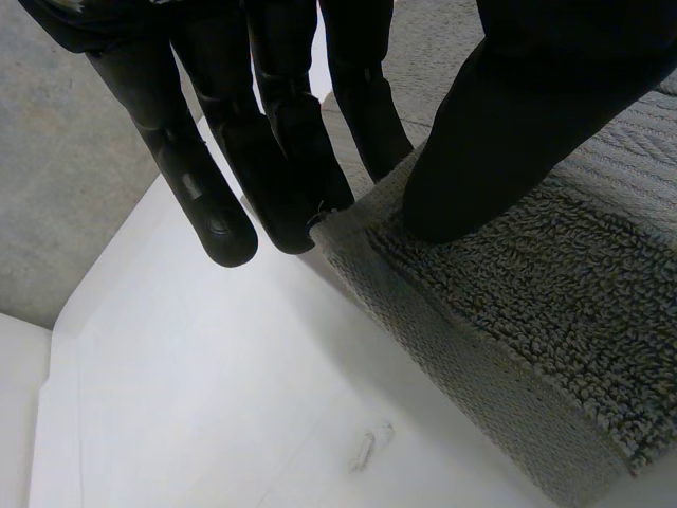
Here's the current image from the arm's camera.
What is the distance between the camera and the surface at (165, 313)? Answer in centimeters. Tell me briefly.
Roughly 34.9 centimetres.
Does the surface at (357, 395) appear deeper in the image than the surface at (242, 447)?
nope
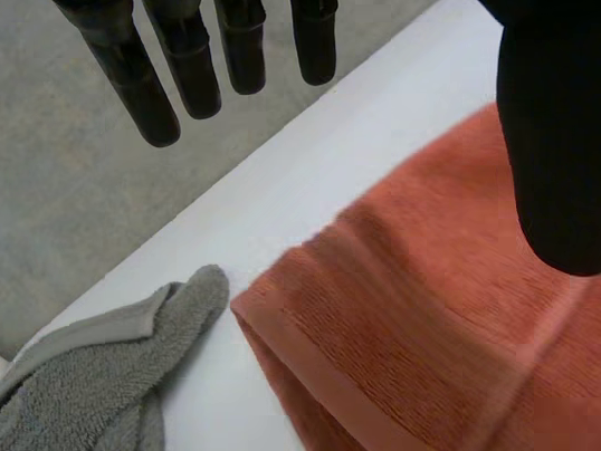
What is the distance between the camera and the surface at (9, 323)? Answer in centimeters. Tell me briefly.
Roughly 61.9 centimetres.
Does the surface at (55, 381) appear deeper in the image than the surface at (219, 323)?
nope
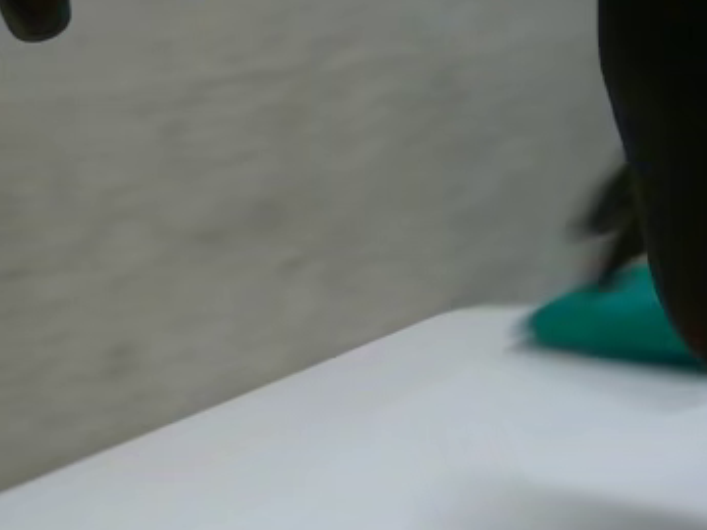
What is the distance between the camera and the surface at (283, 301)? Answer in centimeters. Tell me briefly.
Roughly 81.2 centimetres.
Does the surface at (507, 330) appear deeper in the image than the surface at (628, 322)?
yep
